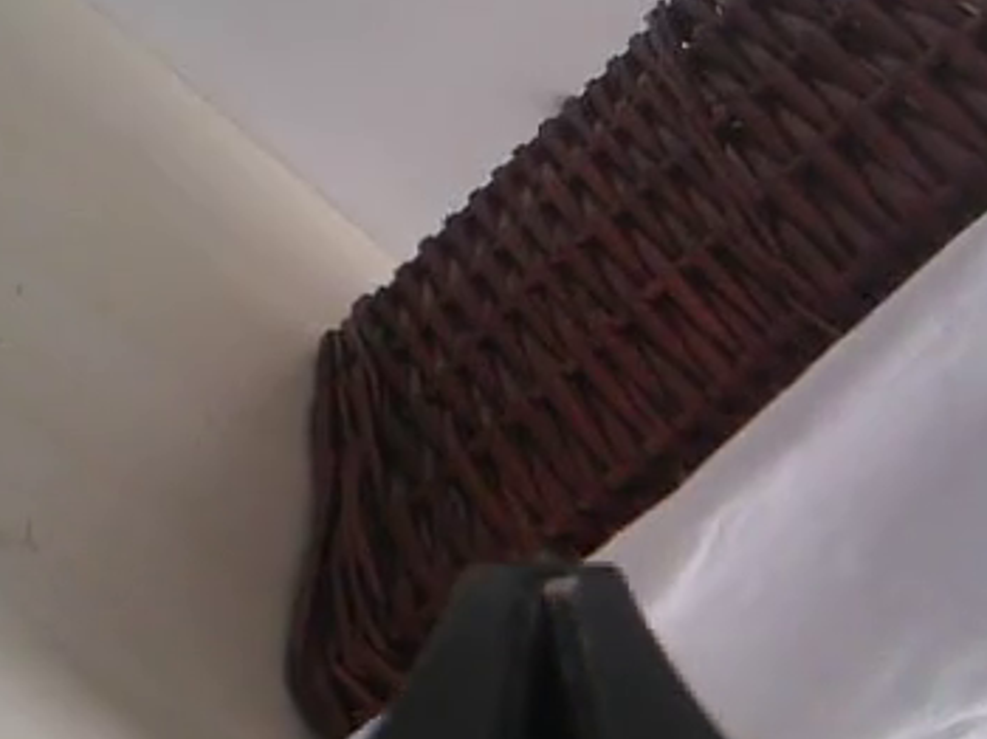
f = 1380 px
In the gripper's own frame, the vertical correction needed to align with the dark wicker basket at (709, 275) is 5.9 cm down.
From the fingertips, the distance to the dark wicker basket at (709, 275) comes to 27.7 cm.
